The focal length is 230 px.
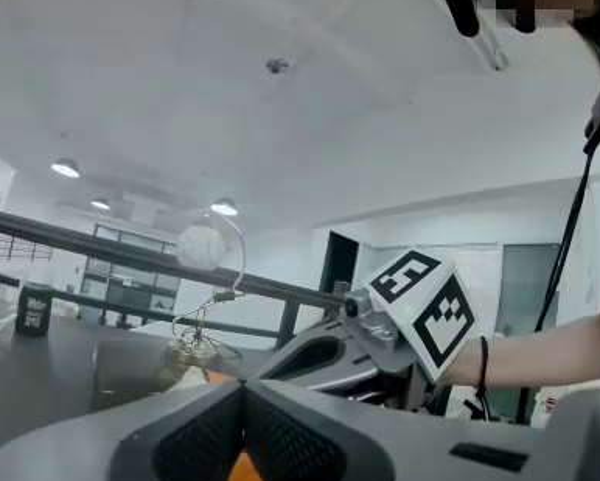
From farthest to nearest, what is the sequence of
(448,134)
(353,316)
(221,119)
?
(221,119) → (448,134) → (353,316)

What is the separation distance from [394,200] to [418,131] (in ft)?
2.97

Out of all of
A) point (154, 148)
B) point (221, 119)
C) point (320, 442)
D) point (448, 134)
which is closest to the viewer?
point (320, 442)

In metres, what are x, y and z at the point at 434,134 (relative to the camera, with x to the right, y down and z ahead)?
(1.610, -1.243, 2.621)

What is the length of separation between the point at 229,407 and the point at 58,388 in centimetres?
37.0

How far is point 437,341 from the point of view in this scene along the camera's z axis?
15.1 centimetres

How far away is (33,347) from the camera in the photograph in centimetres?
23.9

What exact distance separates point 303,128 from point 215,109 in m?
1.39

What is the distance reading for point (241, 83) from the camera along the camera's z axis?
284.4 cm

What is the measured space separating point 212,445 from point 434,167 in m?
3.12

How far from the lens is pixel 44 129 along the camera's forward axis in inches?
104.52

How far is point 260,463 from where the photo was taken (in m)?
0.07

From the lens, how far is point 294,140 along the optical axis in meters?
3.85

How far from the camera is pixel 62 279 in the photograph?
4234mm

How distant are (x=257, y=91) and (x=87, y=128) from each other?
3268 mm

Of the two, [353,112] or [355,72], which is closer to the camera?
[355,72]

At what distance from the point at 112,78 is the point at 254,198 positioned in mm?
3635

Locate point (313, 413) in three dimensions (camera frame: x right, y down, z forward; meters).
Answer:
(0.007, 0.059, 0.070)

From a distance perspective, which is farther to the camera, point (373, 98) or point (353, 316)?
point (373, 98)

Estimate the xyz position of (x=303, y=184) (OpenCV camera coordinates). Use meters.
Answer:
(0.088, -1.052, 4.440)

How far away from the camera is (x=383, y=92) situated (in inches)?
113.17

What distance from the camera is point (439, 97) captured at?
8.418 ft

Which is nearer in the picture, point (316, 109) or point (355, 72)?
point (355, 72)
